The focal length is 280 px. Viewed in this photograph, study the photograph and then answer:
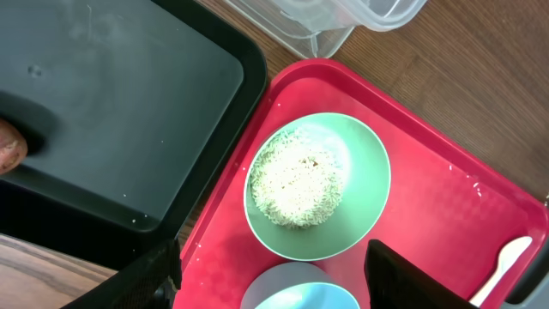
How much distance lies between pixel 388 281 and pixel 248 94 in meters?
0.158

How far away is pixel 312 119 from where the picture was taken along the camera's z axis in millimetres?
220

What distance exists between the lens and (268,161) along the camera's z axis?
23.1cm

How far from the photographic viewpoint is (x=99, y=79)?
0.644 ft

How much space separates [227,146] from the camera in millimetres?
194

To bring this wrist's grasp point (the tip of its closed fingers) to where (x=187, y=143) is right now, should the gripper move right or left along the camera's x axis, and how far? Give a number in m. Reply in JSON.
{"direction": "left", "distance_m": 0.069}

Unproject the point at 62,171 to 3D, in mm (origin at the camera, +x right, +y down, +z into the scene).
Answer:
(-159, 12, 206)

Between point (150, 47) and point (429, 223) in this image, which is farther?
point (429, 223)

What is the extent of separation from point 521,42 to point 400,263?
33.1 cm

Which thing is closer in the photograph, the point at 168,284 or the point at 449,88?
the point at 168,284

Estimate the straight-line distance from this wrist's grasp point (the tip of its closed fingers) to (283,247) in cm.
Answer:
13.8

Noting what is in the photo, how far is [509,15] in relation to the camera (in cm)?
26.8

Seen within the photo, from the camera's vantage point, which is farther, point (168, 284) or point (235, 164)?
point (235, 164)

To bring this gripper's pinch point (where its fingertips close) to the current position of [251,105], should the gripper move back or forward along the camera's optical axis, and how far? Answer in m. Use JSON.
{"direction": "forward", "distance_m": 0.096}

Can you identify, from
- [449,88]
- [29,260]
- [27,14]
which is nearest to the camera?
[27,14]

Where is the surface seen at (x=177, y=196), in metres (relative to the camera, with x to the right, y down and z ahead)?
(-0.080, 0.034, 0.230)

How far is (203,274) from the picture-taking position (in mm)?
258

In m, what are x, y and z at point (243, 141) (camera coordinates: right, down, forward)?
(-0.025, -0.011, 0.223)

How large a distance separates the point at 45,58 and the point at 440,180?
14.25 inches

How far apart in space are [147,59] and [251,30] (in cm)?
8.0

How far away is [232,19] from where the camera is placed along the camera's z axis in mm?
207

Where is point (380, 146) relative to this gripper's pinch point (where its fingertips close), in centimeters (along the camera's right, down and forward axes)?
(8.1, -4.1, 11.5)

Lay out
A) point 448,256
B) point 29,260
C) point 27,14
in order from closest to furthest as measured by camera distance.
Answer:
point 27,14, point 29,260, point 448,256

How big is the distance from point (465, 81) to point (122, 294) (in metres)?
0.327

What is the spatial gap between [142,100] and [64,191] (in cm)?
9.2

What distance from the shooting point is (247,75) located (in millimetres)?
215

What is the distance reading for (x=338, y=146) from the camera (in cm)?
24.5
